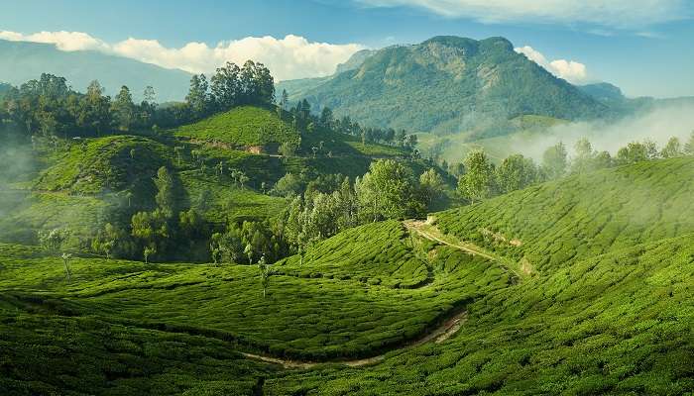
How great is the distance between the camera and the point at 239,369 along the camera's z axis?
43.9m

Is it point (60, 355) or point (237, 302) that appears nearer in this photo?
point (60, 355)

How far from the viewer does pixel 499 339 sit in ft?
140

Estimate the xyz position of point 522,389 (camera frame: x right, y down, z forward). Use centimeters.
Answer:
(1126, 1227, 2812)

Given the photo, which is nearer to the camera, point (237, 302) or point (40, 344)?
point (40, 344)

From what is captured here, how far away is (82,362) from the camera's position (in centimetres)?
3594

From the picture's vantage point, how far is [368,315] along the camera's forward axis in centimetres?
6638

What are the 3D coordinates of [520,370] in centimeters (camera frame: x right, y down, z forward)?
(1261, 1254, 3186)

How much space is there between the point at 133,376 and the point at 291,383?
13.5 m

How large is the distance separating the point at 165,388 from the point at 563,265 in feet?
215

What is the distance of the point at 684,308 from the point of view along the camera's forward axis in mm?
32656

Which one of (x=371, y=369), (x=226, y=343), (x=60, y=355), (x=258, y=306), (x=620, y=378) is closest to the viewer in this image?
(x=620, y=378)

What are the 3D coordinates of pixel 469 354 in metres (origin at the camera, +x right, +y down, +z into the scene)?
(11.18, 14.35, 40.16)

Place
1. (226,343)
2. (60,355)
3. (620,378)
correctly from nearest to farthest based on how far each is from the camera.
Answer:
(620,378), (60,355), (226,343)

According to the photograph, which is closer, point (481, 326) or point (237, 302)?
point (481, 326)

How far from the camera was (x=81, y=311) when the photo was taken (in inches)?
2458

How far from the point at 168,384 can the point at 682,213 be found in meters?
81.6

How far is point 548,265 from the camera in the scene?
77438 millimetres

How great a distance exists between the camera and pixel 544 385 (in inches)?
1083

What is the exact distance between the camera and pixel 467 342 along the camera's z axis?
46969mm

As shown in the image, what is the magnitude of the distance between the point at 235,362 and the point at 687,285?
42.6 metres

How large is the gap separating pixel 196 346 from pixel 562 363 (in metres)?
37.1

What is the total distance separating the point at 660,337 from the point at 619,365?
5.13 m
